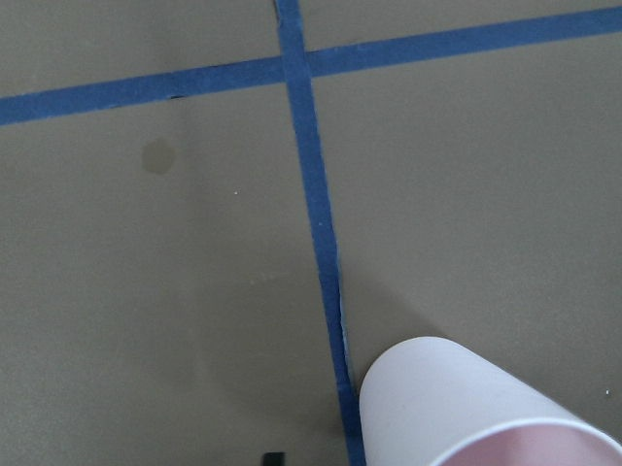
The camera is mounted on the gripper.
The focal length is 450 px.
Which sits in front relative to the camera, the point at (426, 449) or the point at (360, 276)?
The point at (426, 449)
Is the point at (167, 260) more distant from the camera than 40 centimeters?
No
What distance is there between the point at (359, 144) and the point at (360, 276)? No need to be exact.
6 centimeters
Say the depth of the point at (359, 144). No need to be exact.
19 centimeters
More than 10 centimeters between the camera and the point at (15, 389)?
Yes
